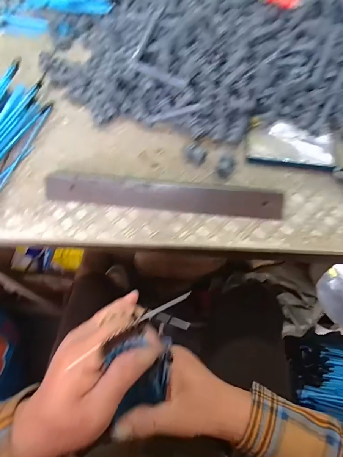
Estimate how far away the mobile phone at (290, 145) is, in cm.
41.7
